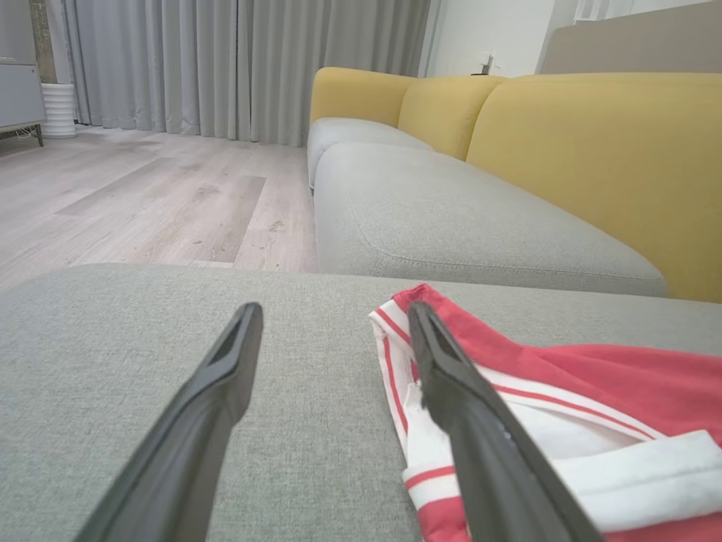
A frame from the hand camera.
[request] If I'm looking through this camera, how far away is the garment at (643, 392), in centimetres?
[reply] 22.1 cm
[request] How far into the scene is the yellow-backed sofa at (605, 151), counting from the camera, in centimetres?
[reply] 87.8 cm
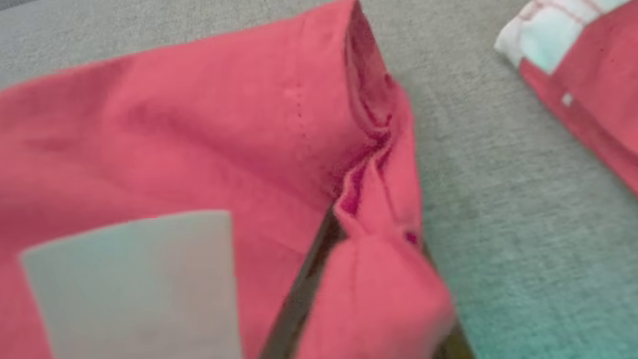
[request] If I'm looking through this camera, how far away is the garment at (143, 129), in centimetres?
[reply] 13.2 cm
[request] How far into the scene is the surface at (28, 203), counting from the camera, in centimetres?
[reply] 12.5 cm
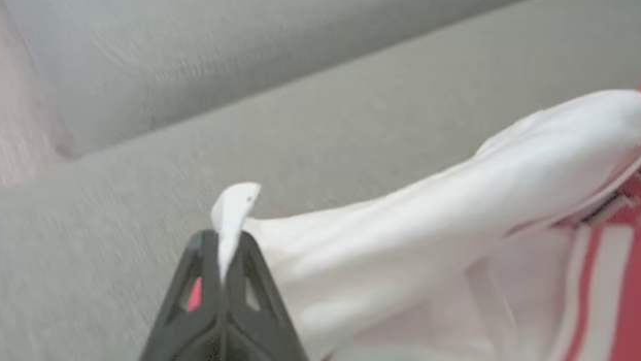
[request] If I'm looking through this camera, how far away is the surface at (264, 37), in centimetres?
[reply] 47.8 cm
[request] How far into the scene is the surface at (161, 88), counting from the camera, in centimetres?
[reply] 44.0 cm
